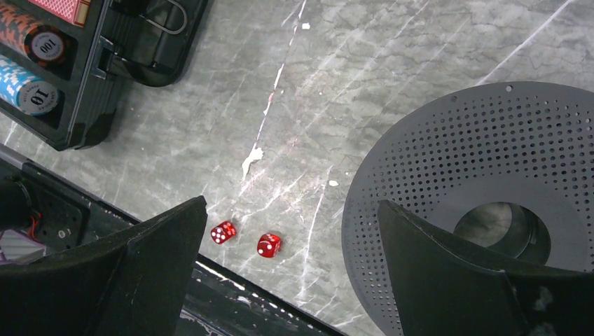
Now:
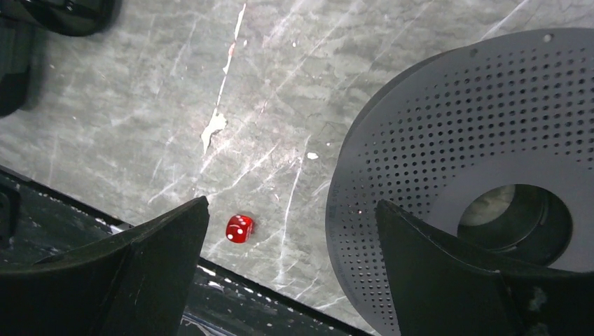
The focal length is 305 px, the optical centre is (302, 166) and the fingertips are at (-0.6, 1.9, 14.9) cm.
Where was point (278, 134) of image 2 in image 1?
[305, 165]
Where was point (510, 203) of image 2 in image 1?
[508, 228]
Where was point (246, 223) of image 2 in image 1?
[274, 240]
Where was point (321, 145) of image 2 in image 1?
[341, 174]
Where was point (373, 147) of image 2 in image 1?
[379, 170]
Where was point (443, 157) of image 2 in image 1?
[436, 178]
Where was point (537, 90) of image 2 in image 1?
[505, 126]
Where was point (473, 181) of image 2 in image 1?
[461, 198]
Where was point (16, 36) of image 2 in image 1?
[113, 86]
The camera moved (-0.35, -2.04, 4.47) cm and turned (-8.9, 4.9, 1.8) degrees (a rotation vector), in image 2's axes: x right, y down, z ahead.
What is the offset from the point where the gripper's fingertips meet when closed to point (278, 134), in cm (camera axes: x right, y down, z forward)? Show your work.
In image 1: (305, 165)
Lens distortion: small
Without the rotation = (305, 165) rotated by (8.9, -4.9, -1.8) degrees = (278, 117)
Parallax in y = 117 − 134 = -17 px
Pixels from centre = 117 − 166 = -49 px
Depth = (focal length × move down − pixels from centre × move ahead) / parallax = (305 × (-2.04) − (-49) × 4.47) / (-17) = (-622.2 − (-219.03)) / (-17) = -403.17 / (-17) = 23.7 cm
Right of the camera = (x − centre x) × depth / focal length = (278 − 302) × 23.7 / 305 = -1.9 cm
Down from the camera = (y − centre y) × depth / focal length = (134 − 166) × 23.7 / 305 = -2.5 cm
Offset = (right, down, depth) − fingertips = (-1.9, -2.5, 23.7) − (-0.6, 1.9, 14.9) = (-1.3, -4.4, 8.8) cm
Between the fingers? no
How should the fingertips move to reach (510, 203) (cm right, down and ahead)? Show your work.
In image 1: (508, 228)
Lens distortion: small
Without the rotation = (508, 228) rotated by (8.9, -4.9, -1.8) degrees = (470, 172)
Parallax in x = 470 − 510 = -40 px
Pixels from centre = 470 − 302 = 168 px
Depth = (focal length × move right − pixels from centre × move ahead) / parallax = (305 × (-0.35) − 168 × 4.47) / (-40) = (-106.75 − 750.96) / (-40) = -857.71 / (-40) = 21.4 cm
Right of the camera ≈ 14.8 cm
Down from the camera ≈ 2.6 cm
Offset = (right, down, depth) − fingertips = (14.8, 2.6, 21.4) − (-0.6, 1.9, 14.9) = (15.4, 0.7, 6.5) cm
Between the fingers? no
